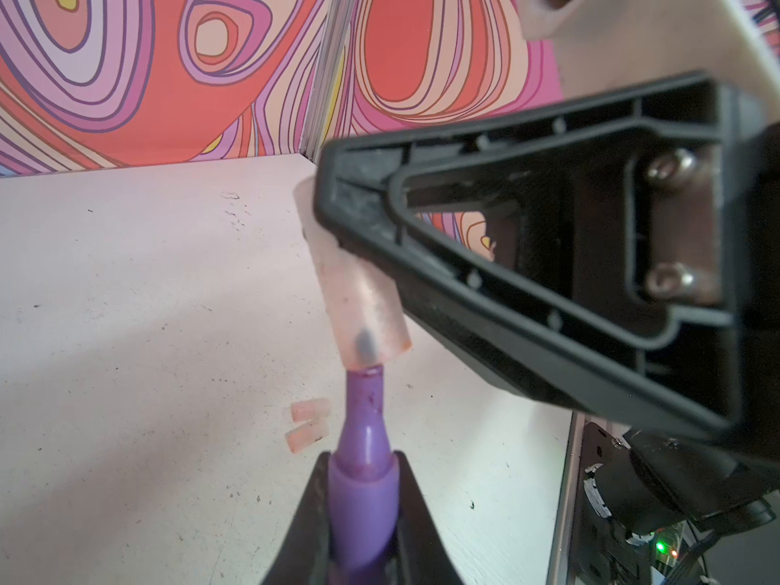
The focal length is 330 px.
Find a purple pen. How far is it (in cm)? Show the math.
Pixel: (362, 464)
Edges: (328, 472), (399, 473)
Apparent span = sqrt((399 - 328)^2 + (473 - 472)^2) = 71 px
Actual span ≈ 1.4 cm
Depth = focal length * actual span / apparent span = 330 * 1.4 / 71 = 6.5 cm
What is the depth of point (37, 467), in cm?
22.2
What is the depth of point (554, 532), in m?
0.311
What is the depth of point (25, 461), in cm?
22.2
